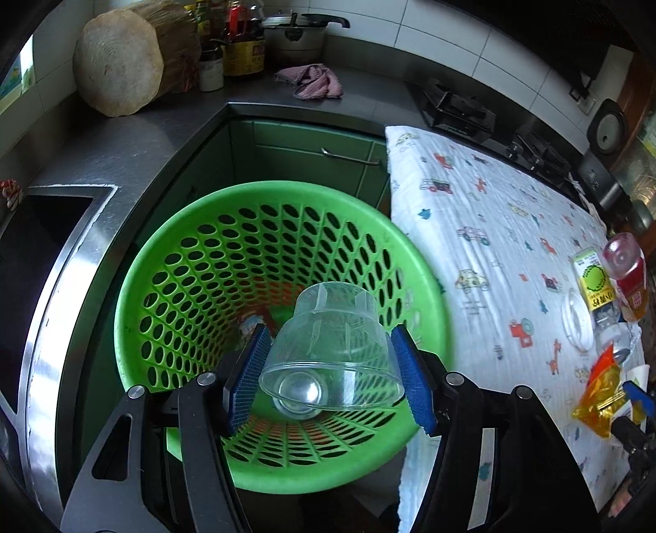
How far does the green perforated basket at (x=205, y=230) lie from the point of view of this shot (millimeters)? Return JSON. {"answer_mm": 234}
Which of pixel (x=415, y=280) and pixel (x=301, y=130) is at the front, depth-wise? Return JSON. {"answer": "pixel (x=415, y=280)"}
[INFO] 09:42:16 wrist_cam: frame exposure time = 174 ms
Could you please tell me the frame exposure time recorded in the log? 174 ms
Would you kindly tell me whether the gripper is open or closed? The jaws are partly open, with a clear plastic cup between them.
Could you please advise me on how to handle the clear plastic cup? Hold it gently by its sides, as squeezing too hard could crush or crack the thin plastic.
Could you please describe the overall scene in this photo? This is a kitchen with a dark, curved countertop, green cabinets and a sink on the left. A green basket with holes sits below the gripper, which has a clear plastic cup between its blue-padded jaws. On the right, a white cloth printed with small vehicles and animals has bottles and wrappers on it, with a stove behind.
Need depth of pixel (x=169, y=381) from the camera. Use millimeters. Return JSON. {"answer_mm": 173}
